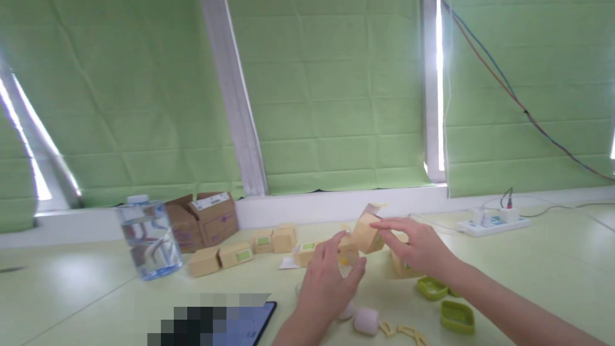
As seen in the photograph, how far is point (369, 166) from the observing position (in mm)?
819

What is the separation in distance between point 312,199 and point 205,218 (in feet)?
1.152

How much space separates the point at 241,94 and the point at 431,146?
2.646ft

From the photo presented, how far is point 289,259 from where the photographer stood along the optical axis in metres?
0.492

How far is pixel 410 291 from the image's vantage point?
0.313 meters

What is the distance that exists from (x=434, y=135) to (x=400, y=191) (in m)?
0.343

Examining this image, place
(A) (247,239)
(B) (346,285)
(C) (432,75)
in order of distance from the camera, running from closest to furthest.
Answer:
(B) (346,285) → (A) (247,239) → (C) (432,75)

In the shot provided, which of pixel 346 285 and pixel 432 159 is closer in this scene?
pixel 346 285

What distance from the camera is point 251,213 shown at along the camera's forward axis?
2.769ft

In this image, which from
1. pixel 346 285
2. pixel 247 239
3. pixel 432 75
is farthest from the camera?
pixel 432 75

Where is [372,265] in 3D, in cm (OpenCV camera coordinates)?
(15.1, 29.2, 42.2)

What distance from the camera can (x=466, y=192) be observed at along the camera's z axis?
629mm

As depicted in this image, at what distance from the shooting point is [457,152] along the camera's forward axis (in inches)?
24.52

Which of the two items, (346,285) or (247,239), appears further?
(247,239)

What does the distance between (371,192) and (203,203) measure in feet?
1.893

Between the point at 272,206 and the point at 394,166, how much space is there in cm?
57.2

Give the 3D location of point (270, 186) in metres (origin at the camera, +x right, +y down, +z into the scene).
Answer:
(-0.159, 0.082, 0.921)

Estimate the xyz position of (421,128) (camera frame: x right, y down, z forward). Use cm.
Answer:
(48.1, -25.2, 73.6)

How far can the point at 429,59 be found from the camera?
0.684m

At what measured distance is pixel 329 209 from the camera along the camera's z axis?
779mm

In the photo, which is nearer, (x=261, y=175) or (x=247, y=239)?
(x=247, y=239)

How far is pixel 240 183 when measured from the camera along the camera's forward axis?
94.3 cm

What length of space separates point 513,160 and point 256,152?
1011mm
